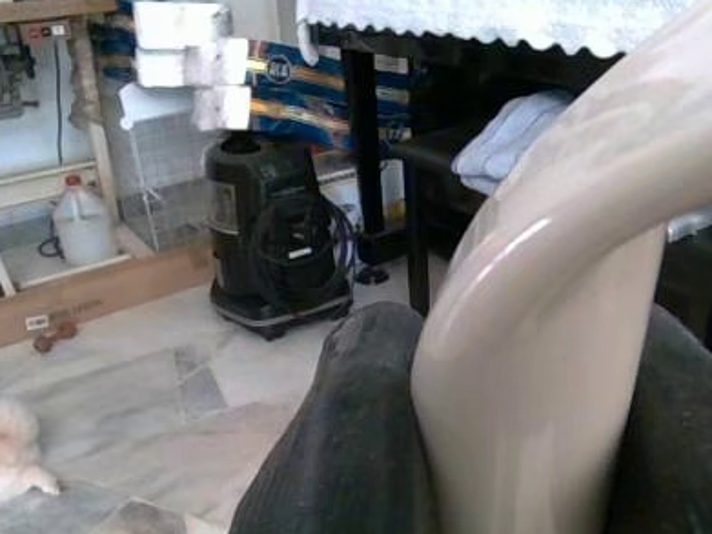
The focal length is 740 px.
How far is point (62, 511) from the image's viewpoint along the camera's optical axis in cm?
115.8

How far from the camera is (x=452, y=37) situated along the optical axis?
1.30m

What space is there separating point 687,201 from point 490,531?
37 millimetres

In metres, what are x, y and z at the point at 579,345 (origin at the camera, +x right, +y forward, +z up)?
(0.018, 0.059, -0.006)

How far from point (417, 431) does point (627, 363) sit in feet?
0.07

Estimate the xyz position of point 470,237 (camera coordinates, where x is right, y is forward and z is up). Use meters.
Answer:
(0.010, 0.062, 0.002)

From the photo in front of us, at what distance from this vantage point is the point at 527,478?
2.62 inches

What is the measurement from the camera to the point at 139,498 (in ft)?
3.85

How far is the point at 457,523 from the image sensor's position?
0.238 ft

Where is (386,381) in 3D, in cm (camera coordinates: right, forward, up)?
(0.3, 7.3, -1.1)

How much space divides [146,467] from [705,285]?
91.8cm

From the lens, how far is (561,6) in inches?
43.18

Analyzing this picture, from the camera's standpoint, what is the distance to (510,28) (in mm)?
1180

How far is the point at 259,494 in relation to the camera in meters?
0.07

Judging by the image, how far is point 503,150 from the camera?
3.727 feet
